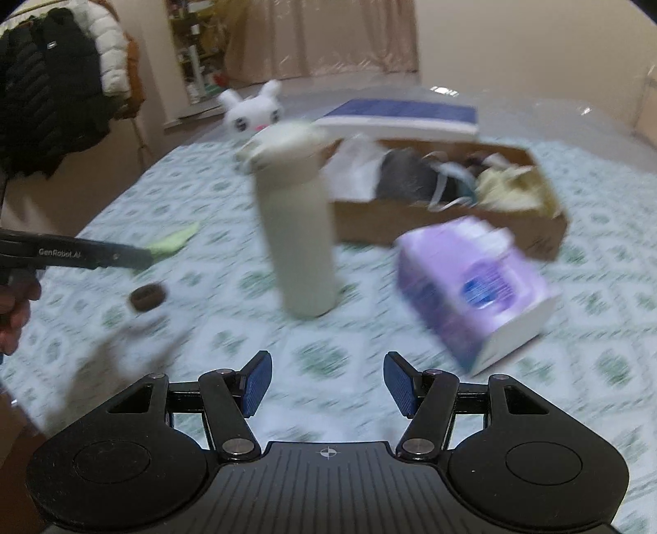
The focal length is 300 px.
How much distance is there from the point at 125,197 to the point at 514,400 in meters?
0.838

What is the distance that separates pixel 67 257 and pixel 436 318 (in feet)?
1.128

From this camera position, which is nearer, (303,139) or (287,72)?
(303,139)

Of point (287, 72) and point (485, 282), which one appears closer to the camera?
point (485, 282)

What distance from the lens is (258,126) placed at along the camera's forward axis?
1.770 feet

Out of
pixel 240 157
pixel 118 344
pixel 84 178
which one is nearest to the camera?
pixel 240 157

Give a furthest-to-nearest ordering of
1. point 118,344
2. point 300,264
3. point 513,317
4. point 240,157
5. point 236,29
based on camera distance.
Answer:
point 236,29 > point 118,344 > point 300,264 > point 240,157 > point 513,317

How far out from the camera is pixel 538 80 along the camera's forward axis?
89.8cm

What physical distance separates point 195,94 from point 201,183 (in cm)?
154.5

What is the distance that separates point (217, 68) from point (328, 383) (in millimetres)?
2385

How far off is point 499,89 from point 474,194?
1.177 meters

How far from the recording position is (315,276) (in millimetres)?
283

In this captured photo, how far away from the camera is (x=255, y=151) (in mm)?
205

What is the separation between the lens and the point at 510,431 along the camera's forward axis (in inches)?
2.20

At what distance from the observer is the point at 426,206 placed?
12.31 inches

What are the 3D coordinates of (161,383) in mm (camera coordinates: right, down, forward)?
(-49, 30, 79)

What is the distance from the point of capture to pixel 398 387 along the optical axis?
0.109 metres

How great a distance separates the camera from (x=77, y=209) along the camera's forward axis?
113.8 centimetres

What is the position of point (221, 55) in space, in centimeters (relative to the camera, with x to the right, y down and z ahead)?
(-79.6, -172.0, 173.9)

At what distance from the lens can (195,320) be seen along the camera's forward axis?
32.8cm

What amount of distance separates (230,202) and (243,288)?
23.4 cm

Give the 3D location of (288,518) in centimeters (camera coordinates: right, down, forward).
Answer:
(-0.6, 3.7, 3.8)

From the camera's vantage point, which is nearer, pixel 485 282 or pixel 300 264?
pixel 485 282
